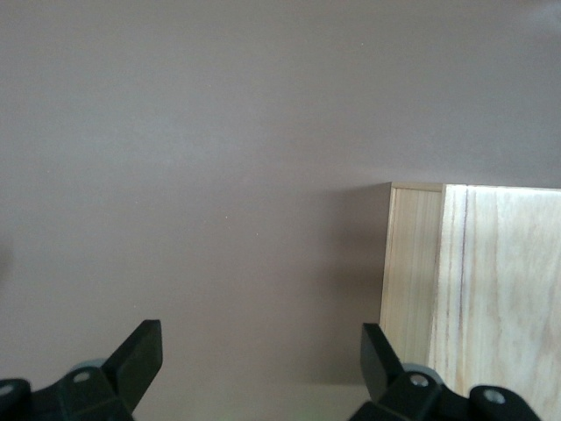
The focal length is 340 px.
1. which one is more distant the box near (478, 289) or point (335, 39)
Point (335, 39) is farther.
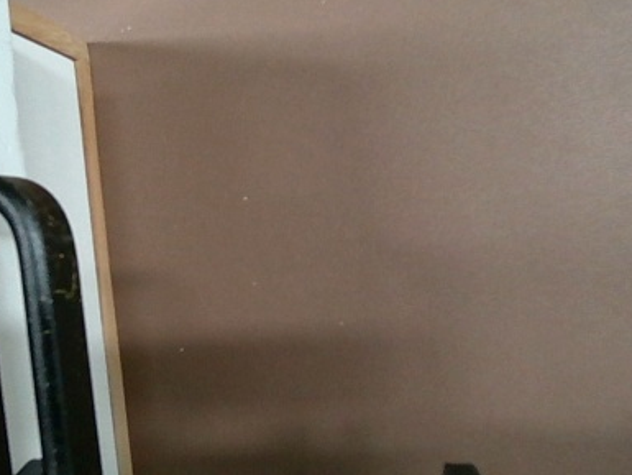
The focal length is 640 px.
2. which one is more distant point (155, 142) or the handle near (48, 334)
Point (155, 142) is farther.
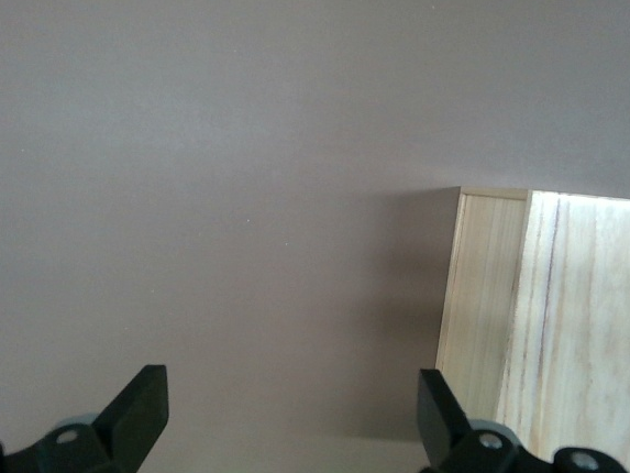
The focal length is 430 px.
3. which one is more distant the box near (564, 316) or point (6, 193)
Point (6, 193) is farther.
